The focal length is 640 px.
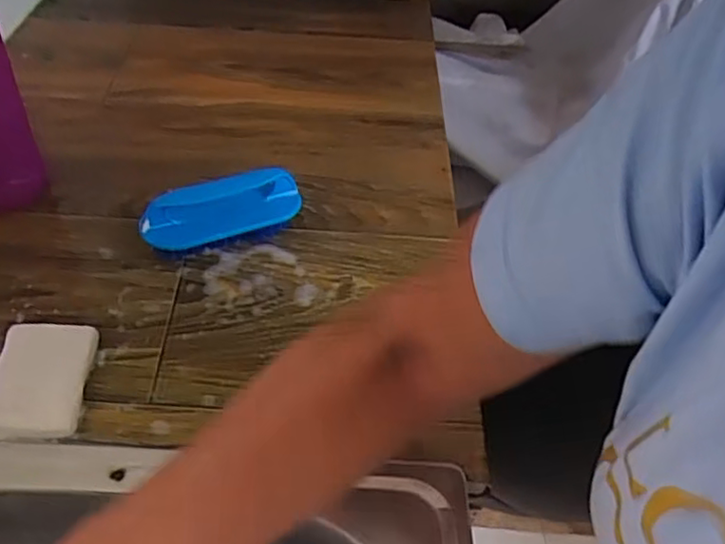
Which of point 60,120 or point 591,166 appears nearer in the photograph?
point 591,166

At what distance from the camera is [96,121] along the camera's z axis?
2.028 feet

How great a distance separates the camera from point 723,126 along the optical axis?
0.179 m

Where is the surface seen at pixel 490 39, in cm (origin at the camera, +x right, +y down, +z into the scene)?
(23.6, -43.0, 120.7)

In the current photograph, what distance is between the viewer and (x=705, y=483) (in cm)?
19.8

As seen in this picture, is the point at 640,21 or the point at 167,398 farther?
the point at 640,21

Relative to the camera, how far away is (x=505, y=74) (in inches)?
44.76

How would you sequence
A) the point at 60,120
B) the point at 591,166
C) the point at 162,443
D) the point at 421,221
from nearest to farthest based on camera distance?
the point at 591,166, the point at 162,443, the point at 421,221, the point at 60,120

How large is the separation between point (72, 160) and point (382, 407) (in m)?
0.409

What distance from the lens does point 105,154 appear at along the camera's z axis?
0.575 metres

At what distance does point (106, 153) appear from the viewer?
0.576m

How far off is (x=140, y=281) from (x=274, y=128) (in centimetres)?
23.0

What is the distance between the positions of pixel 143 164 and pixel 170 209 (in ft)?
0.411

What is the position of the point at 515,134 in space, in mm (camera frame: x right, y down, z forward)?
(266, -240, 1143)

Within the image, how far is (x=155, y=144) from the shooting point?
601 mm

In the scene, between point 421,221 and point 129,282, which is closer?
point 129,282

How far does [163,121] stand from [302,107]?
0.465 feet

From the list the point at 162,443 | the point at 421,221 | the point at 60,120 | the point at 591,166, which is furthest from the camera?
the point at 60,120

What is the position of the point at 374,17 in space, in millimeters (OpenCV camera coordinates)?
(15, -315, 800)

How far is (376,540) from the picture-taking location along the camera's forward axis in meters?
0.371

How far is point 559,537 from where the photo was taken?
4.117ft

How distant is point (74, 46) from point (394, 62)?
14.54 inches

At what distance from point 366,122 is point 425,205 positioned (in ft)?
0.459
